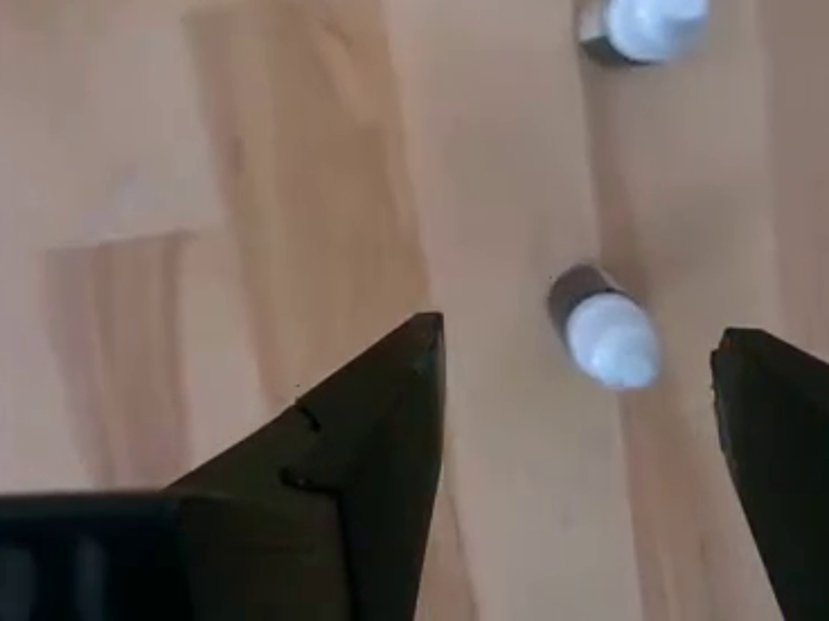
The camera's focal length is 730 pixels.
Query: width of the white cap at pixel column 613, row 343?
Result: 1.8 cm
